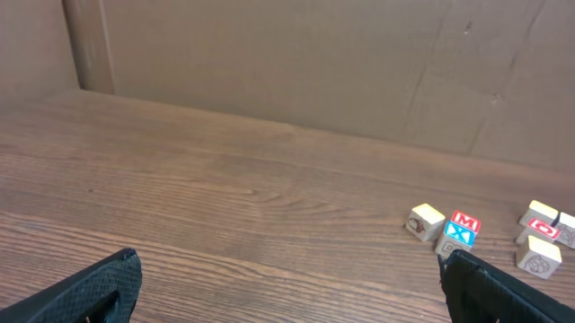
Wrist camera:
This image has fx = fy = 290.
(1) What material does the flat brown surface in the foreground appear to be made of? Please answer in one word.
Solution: Wood
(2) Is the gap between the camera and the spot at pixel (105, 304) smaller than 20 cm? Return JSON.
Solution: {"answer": true}
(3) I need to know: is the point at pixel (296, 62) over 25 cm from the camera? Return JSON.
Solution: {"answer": true}
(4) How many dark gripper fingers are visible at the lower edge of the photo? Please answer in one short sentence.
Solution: There are two dark gripper fingers visible.
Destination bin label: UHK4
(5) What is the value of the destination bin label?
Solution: The label is UHK4.
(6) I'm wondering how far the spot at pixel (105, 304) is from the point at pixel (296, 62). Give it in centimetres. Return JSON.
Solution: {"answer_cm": 54.7}
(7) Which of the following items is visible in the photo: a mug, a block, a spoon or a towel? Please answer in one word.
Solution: Block
